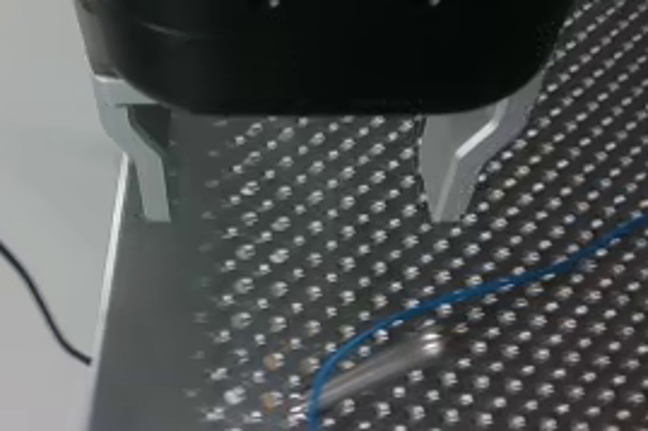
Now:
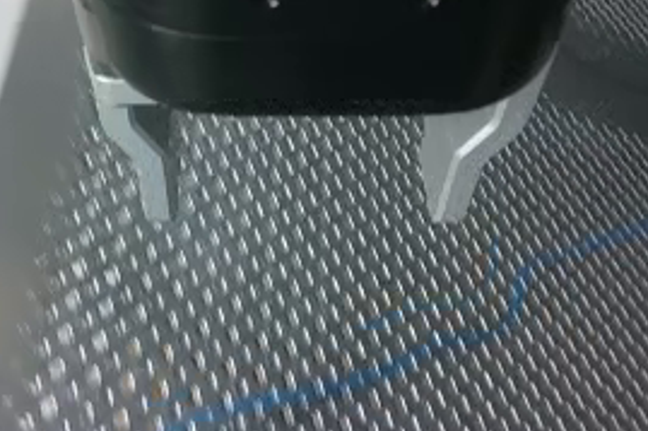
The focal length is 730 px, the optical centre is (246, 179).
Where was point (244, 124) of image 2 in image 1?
hidden
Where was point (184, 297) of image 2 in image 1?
[357, 210]
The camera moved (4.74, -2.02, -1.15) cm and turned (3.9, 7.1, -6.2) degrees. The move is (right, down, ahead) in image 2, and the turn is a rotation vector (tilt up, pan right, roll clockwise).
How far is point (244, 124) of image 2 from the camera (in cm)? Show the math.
In image 1: hidden, so can't triangulate
Estimated depth ≈ 53.3 cm
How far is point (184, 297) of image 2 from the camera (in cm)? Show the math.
In image 1: (357, 210)
Lens distortion: small
Corrected for the turn = (357, 210) rotated by (-3.9, -7.1, 6.2) degrees = (260, 266)
Disparity in x = 260 - 184 = 76 px
Pixels from centre = 260 - 246 = 14 px
Depth = (focal length · move right - pixels from centre · move ahead) / disparity = (730 · 4.74 - 14 · (-1.15)) / 76 = (3460.2 - (-16.1)) / 76 = 3476.3 / 76 = 45.7 cm
